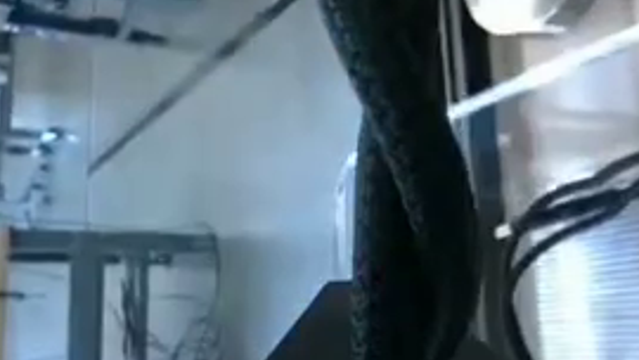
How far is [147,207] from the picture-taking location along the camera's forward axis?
3.908m

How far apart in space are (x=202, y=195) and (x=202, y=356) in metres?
0.702

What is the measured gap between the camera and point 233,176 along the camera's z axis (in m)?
3.050

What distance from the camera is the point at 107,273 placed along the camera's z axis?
313.4 centimetres

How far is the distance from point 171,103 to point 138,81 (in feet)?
1.770

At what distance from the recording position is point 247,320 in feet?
9.297

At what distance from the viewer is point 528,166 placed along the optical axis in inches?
15.67

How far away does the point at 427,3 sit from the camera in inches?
2.76

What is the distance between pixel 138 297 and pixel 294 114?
3.565 feet

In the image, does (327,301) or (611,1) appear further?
(611,1)

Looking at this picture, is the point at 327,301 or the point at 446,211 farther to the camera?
the point at 327,301

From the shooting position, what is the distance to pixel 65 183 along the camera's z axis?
4182 millimetres

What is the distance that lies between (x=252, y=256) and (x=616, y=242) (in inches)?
99.67

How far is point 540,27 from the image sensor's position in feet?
1.247

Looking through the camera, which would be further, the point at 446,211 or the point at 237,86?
the point at 237,86

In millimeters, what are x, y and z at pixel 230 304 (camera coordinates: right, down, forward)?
(-347, 484, 2979)

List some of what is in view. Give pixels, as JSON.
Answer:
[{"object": "coiled black cable", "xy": [405, 181]}]

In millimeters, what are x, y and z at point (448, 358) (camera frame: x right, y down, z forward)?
(13, 17, 75)
